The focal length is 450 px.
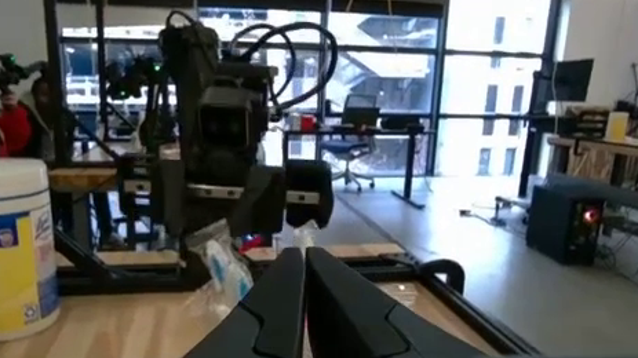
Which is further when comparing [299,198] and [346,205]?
[346,205]

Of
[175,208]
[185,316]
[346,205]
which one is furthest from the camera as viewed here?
[346,205]

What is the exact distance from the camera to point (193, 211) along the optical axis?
0.332 m

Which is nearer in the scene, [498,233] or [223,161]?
[223,161]

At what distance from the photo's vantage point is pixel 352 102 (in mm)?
4807

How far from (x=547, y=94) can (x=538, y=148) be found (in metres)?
0.625

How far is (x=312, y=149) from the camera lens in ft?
15.523

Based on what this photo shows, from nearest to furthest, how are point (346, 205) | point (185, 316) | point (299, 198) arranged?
point (299, 198) < point (185, 316) < point (346, 205)

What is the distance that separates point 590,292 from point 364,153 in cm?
253.5

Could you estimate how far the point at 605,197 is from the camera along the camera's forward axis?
10.087ft

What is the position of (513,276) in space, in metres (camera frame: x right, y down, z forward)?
(1.169, 0.593, 2.851)

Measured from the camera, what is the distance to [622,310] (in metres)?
2.506

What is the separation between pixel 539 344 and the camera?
210.1cm

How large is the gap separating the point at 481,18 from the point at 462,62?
1.598 feet

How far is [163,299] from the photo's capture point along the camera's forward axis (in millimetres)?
631

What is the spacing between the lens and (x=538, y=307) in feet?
8.082

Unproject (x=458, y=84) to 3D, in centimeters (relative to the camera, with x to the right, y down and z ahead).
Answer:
(148.8, -102.0, 511.0)

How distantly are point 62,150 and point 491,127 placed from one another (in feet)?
15.117

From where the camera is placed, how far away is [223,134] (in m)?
0.344

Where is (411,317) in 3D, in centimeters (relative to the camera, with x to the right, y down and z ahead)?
(1.4, 2.2, 7.2)

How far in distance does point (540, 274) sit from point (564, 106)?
1.659 metres

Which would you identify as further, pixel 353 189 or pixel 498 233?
pixel 353 189

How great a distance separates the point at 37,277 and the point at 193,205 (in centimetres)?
31.7
